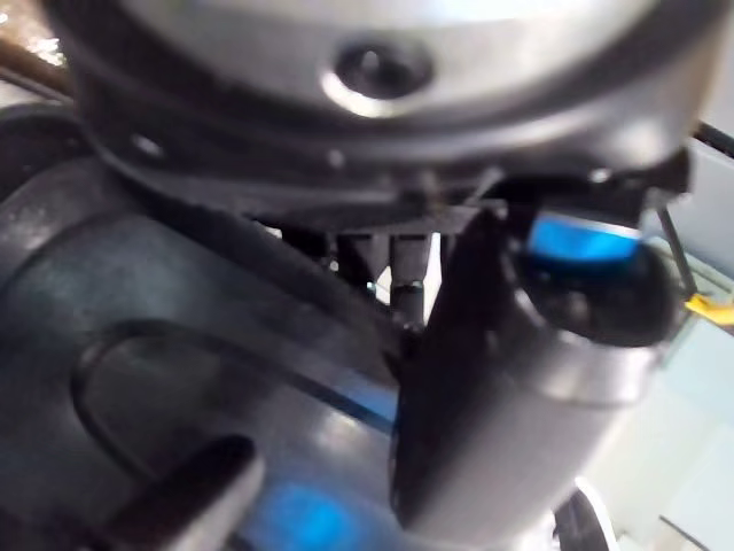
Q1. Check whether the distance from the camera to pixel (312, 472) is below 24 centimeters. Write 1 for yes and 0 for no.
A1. 1

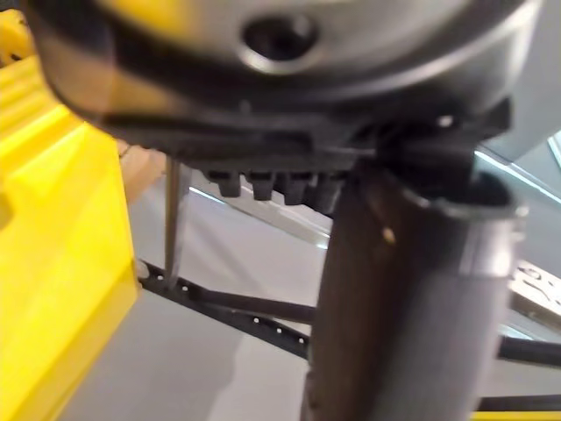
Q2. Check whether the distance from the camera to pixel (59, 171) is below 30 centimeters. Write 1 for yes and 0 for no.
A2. 1

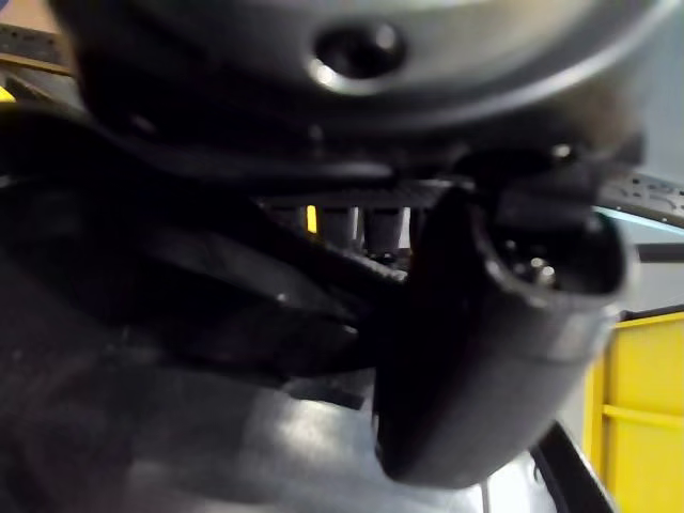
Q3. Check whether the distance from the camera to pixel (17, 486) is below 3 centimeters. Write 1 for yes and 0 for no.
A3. 0

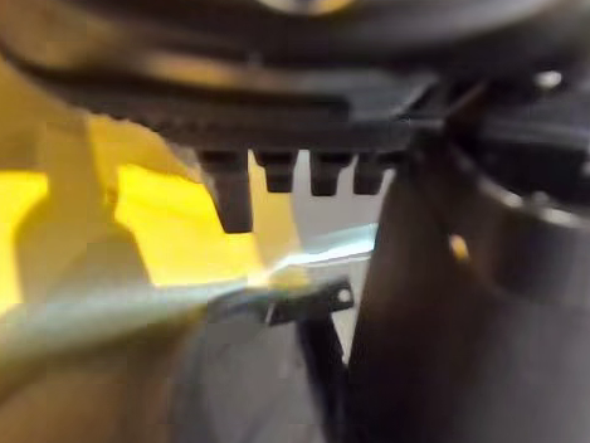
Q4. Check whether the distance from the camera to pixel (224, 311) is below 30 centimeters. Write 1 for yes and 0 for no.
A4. 1

